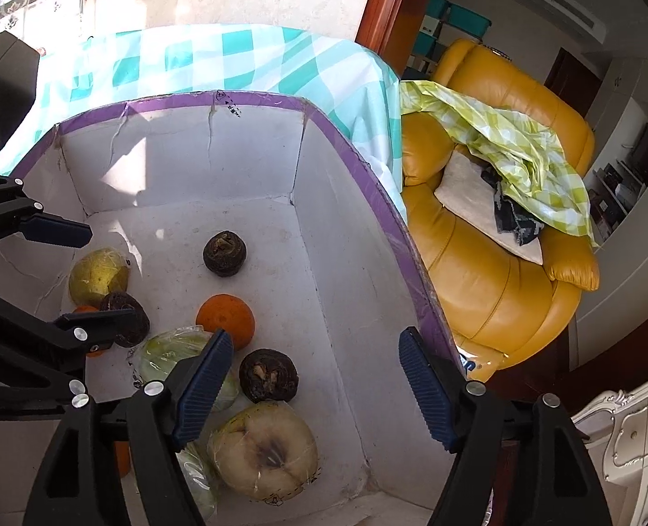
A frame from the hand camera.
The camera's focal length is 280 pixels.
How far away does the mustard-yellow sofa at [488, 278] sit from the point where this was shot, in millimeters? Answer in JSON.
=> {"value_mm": 670}
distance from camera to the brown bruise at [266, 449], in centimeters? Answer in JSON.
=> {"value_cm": 12.7}
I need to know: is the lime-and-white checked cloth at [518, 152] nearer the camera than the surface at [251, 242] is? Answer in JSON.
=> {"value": false}
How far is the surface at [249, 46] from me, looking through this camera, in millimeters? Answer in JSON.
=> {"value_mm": 377}
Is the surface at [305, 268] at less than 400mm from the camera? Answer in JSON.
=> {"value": true}
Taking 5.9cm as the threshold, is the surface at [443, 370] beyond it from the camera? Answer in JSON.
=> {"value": true}
